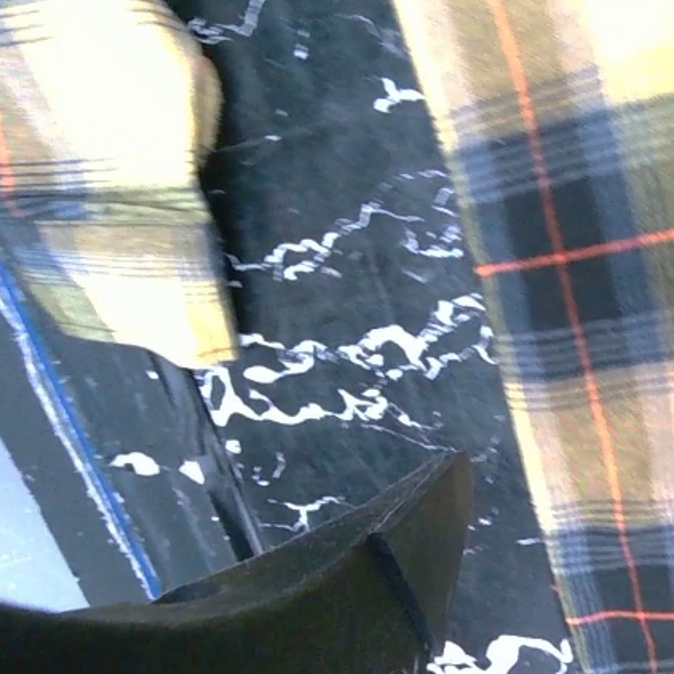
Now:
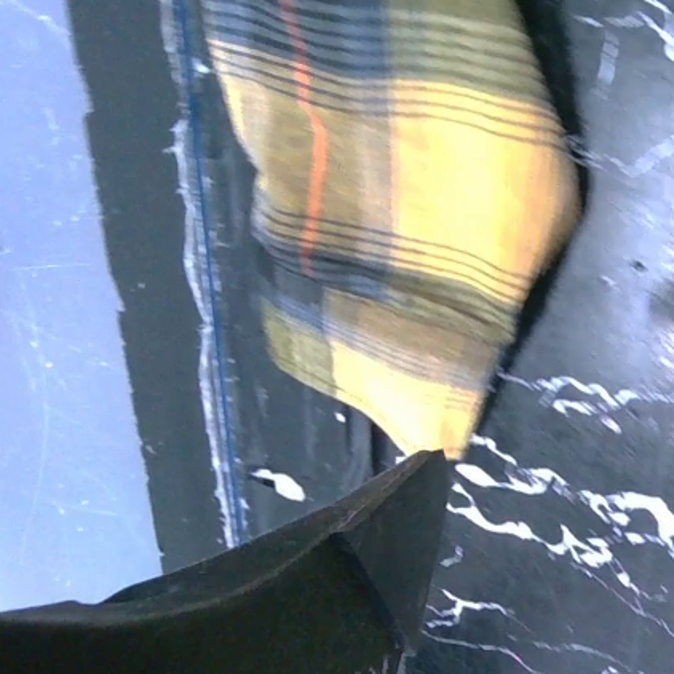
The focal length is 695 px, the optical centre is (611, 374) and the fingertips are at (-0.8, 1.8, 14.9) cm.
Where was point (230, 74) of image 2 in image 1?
out of view
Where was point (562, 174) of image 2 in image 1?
[187, 50]
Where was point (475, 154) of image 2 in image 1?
[93, 50]
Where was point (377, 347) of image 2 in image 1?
[102, 264]
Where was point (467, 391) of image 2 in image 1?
[198, 282]
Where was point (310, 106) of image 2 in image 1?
out of view
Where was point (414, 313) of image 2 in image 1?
[116, 220]
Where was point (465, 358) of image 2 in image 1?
[176, 247]
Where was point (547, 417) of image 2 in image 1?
[285, 290]
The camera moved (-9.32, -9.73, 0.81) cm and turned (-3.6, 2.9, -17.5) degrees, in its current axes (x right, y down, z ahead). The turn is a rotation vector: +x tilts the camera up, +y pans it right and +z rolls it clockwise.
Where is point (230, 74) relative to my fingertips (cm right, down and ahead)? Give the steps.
In image 1: out of view, so can't triangulate
Depth by eye ~ 18.1 cm
Right of the camera = (x - centre x) * depth / focal length = (230 - 611) * 18.1 / 695 = -9.9 cm
Down from the camera = (y - centre y) * depth / focal length = (74 - 374) * 18.1 / 695 = -7.8 cm
Offset = (right, down, depth) - fingertips = (-9.9, -7.8, 18.1) - (-0.8, 1.8, 14.9) = (-9.1, -9.6, 3.2) cm
Between the fingers? no
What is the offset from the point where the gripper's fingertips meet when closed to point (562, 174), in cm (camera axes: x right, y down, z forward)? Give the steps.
In image 1: (187, 50)
Lens distortion: small
Without the rotation = (187, 50) rotated by (3.6, -2.9, 17.5) degrees = (254, -143)
Parallax in y = -143 - 174 = -317 px
Pixels from centre = -143 - 374 = -517 px
Depth = (focal length * move down - pixels from centre * move ahead) / parallax = (695 * (-9.73) - (-517) * 0.81) / (-317) = (-6762.35 - (-418.77)) / (-317) = -6343.58 / (-317) = 20.0 cm
Right of the camera = (x - centre x) * depth / focal length = (562 - 611) * 20.0 / 695 = -1.4 cm
Down from the camera = (y - centre y) * depth / focal length = (174 - 374) * 20.0 / 695 = -5.8 cm
Offset = (right, down, depth) - fingertips = (-1.4, -5.8, 20.0) - (-0.8, 1.8, 14.9) = (-0.6, -7.6, 5.1) cm
Between the fingers? no
